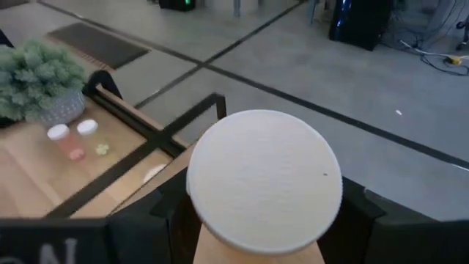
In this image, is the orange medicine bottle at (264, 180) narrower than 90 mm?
Yes.

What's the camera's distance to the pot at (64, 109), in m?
0.418 m.

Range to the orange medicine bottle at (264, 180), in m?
0.075 m.

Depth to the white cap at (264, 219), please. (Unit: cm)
6.9 cm.

